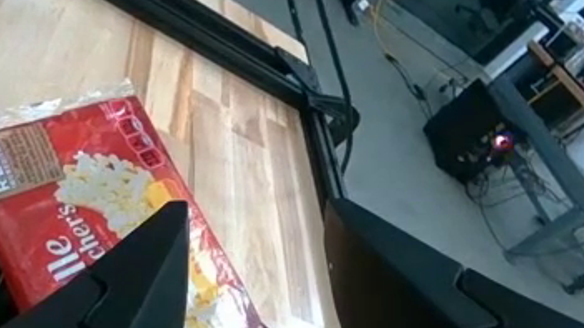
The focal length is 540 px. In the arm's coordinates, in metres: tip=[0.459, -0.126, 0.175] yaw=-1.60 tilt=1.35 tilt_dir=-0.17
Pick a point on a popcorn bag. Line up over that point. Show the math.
Popcorn bag: at (67, 172)
Where the gripper would land: below the picture
Error right in the picture ~ -0.027 m
Error up in the picture ~ 0.107 m
Picture right, in the arm's axes = (cos(yaw), sin(yaw)) = (cos(-1.60), sin(-1.60)) = (-0.029, -1.000)
Picture up, in the arm's axes = (-sin(yaw), cos(yaw)) = (1.000, -0.029)
Move = error right * picture right + error up * picture up = -0.027 * (-0.029, -1.000) + 0.107 * (1.000, -0.029) = (0.108, 0.024) m
Target = tip + move = (0.459, -0.126) + (0.108, 0.024) = (0.567, -0.102) m
Distance to move = sqrt(0.108**2 + 0.024**2) = 0.111 m
Lined up before the move (within 0.02 m)? 0.111 >= 0.02, so no
